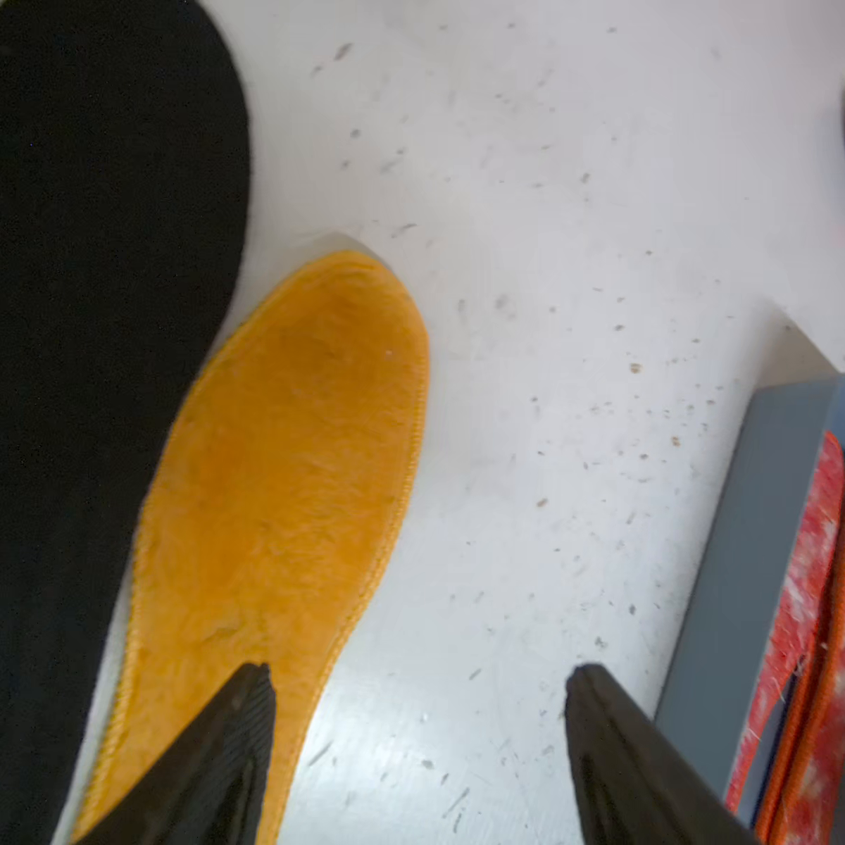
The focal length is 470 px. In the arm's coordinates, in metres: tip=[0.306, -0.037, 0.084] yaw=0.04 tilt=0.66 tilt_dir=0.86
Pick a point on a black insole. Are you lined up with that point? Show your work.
Black insole: pixel (28, 268)
Spot straight below the gripper: (328, 584)
Offset right in the image ≈ -0.078 m
Offset up in the image ≈ 0.087 m
Image right, in the arm's axes = (cos(yaw), sin(yaw)) = (cos(0.04), sin(0.04)) = (0.999, 0.040)
Image up, in the arm's axes = (-sin(yaw), cos(yaw)) = (-0.040, 0.999)
Move = offset right × image right + offset up × image up = -0.078 × (0.999, 0.040) + 0.087 × (-0.040, 0.999) = (-0.081, 0.084) m
Goal = tip + move = (0.306, -0.037) + (-0.081, 0.084) = (0.225, 0.047) m
Length of the move = √((-0.081)² + 0.084²) = 0.117 m
Lined up (within 0.02 m)? 0.117 ≥ 0.02, so no
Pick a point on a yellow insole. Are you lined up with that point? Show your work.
Yellow insole: pixel (286, 470)
Spot straight below the gripper: (328, 584)
Offset right in the image ≈ -0.014 m
Offset up in the image ≈ 0.036 m
Image right, in the arm's axes = (cos(yaw), sin(yaw)) = (cos(0.04), sin(0.04)) = (0.999, 0.040)
Image up, in the arm's axes = (-sin(yaw), cos(yaw)) = (-0.040, 0.999)
Move = offset right × image right + offset up × image up = -0.014 × (0.999, 0.040) + 0.036 × (-0.040, 0.999) = (-0.015, 0.035) m
Goal = tip + move = (0.306, -0.037) + (-0.015, 0.035) = (0.291, -0.002) m
Length of the move = √((-0.015)² + 0.035²) = 0.038 m
Lined up (within 0.02 m)? 0.038 ≥ 0.02, so no
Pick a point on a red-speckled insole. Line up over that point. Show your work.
Red-speckled insole: pixel (812, 553)
Spot straight below the gripper: (328, 584)
Offset right in the image ≈ 0.266 m
Offset up in the image ≈ -0.020 m, ignoring height (the point only appears above the landing spot because of the viewpoint)
Image right, in the arm's axes = (cos(yaw), sin(yaw)) = (cos(0.04), sin(0.04)) = (0.999, 0.040)
Image up, in the arm's axes = (-sin(yaw), cos(yaw)) = (-0.040, 0.999)
Move = offset right × image right + offset up × image up = 0.266 × (0.999, 0.040) + (-0.020) × (-0.040, 0.999) = (0.267, -0.009) m
Goal = tip + move = (0.306, -0.037) + (0.267, -0.009) = (0.573, -0.046) m
Length of the move = √(0.267² + (-0.009)²) = 0.267 m
Lined up to begin with (within 0.02 m)? 0.267 ≥ 0.02, so no
